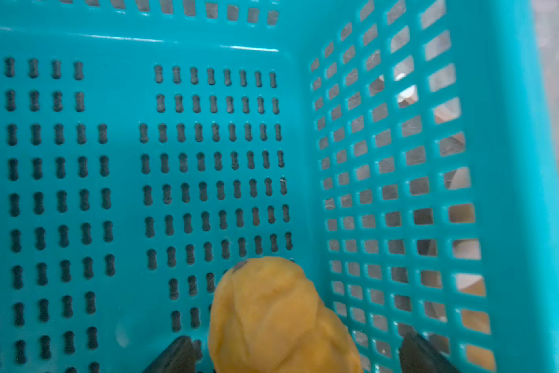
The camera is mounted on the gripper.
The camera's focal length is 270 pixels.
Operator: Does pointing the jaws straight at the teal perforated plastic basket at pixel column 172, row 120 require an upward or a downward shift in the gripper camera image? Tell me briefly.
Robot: In the picture, up.
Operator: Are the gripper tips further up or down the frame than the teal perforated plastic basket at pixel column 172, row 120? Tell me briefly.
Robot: In the frame, the gripper tips appear further down.
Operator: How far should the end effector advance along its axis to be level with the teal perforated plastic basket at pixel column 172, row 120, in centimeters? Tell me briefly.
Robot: That'd be 8.3 cm.
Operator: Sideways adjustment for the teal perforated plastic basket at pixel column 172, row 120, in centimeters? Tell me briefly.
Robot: From here, 6.6 cm to the left.
